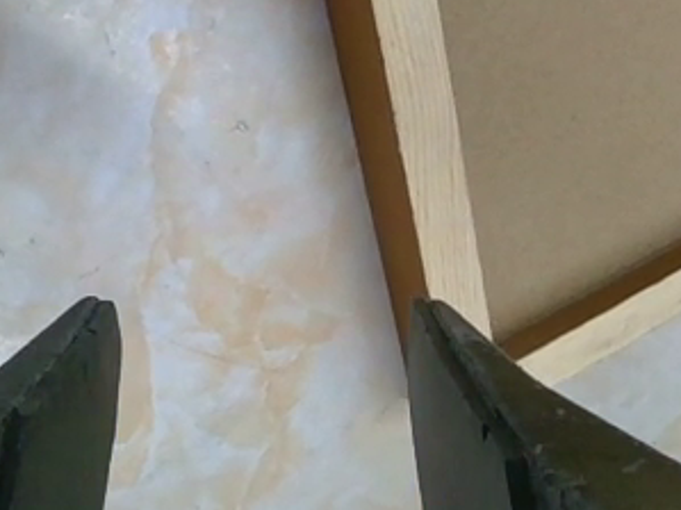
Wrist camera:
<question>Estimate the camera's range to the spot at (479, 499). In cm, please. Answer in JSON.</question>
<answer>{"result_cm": 10.4}</answer>
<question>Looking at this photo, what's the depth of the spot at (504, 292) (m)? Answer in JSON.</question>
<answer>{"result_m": 0.254}</answer>
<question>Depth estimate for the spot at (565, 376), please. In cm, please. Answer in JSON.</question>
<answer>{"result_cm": 27.2}</answer>
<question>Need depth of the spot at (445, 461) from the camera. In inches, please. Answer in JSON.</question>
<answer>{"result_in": 4.8}</answer>
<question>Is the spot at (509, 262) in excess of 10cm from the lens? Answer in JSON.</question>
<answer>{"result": true}</answer>
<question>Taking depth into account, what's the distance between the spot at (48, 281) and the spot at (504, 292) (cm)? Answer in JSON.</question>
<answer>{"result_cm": 11.5}</answer>
